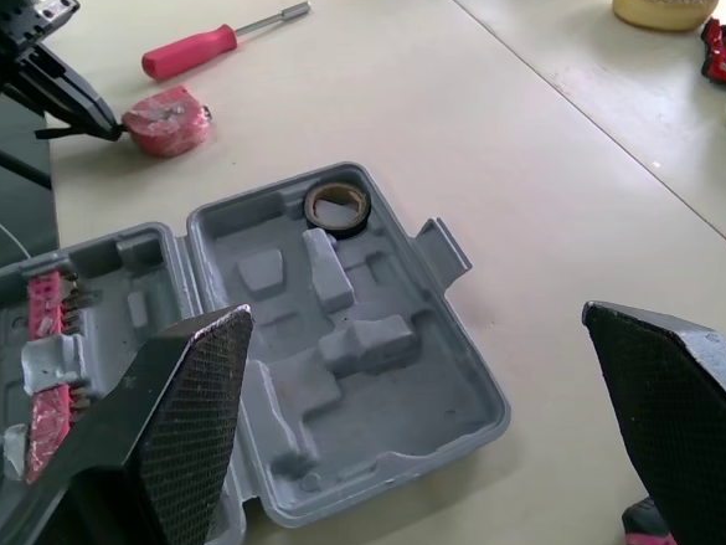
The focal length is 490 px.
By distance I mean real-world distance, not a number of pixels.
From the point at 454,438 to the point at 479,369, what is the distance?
35 millimetres

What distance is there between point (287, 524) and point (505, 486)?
0.322 feet

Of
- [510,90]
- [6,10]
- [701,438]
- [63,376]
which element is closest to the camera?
[701,438]

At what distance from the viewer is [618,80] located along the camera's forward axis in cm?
40.7

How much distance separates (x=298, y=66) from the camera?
0.432 meters

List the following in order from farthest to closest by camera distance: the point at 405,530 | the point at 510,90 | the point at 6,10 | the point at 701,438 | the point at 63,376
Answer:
the point at 510,90, the point at 6,10, the point at 63,376, the point at 405,530, the point at 701,438

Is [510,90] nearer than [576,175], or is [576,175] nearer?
[576,175]

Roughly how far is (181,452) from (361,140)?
1.072 feet

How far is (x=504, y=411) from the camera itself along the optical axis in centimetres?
22.0

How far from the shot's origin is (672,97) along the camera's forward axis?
1.279ft

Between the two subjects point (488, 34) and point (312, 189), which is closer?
point (312, 189)

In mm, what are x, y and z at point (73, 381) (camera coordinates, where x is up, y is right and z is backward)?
(-55, -147, -249)

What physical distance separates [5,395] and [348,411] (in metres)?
0.178

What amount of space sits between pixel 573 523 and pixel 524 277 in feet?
0.439

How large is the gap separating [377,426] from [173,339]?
18.0cm

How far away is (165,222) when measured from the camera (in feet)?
1.084

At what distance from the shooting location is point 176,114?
37.1cm

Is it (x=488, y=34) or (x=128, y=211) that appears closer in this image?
(x=128, y=211)

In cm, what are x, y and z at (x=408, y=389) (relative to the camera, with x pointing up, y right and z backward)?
(-6.0, 2.4, -24.9)

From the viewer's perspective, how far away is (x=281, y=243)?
0.307 m

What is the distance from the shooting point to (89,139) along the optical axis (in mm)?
389

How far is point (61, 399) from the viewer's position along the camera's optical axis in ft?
0.793

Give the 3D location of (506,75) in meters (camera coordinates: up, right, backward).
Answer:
(0.169, 0.123, -0.415)
